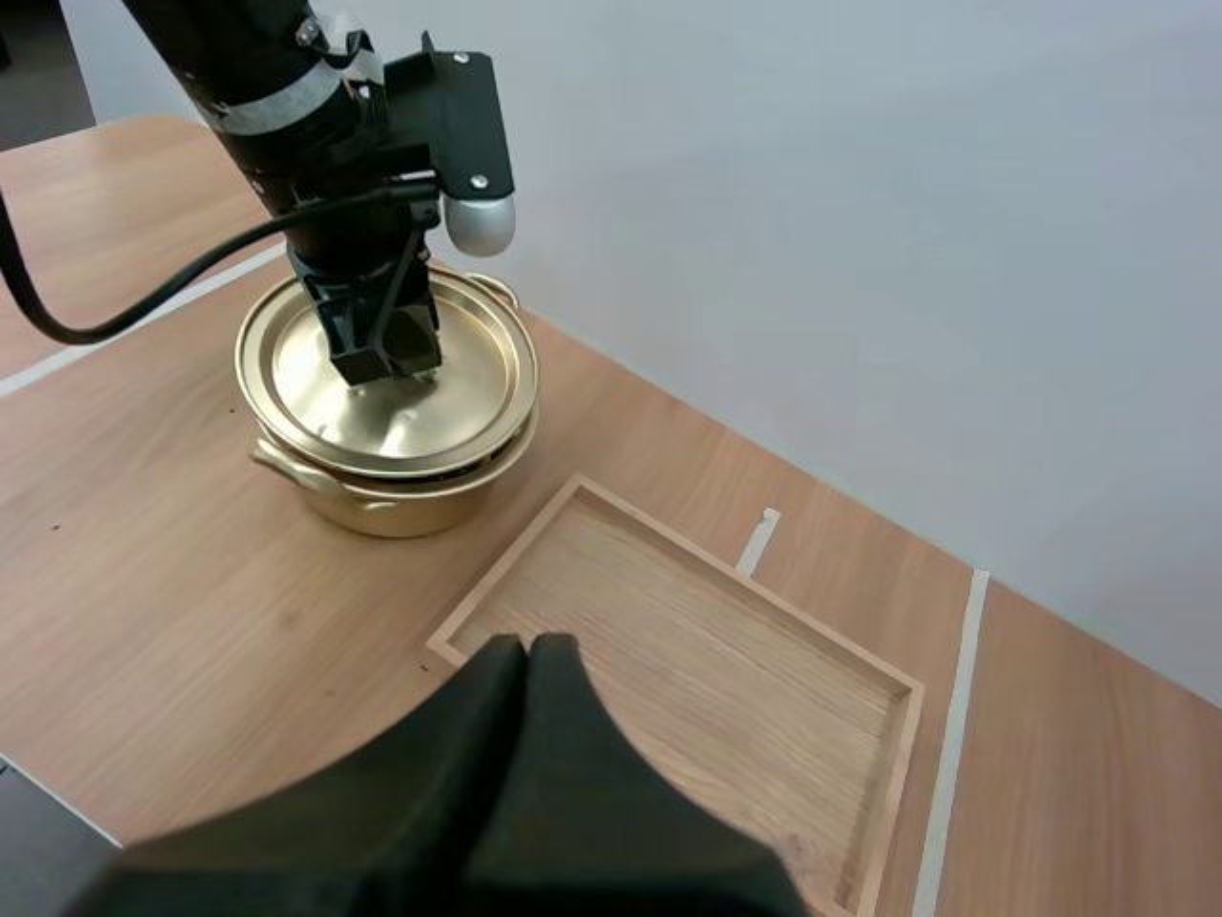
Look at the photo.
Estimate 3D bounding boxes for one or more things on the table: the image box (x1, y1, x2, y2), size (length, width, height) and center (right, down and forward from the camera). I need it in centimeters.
gold pot: [250, 411, 538, 539]; [14.3, 3.5, 8.5]; [-11.8, 2.7, 41.7] cm

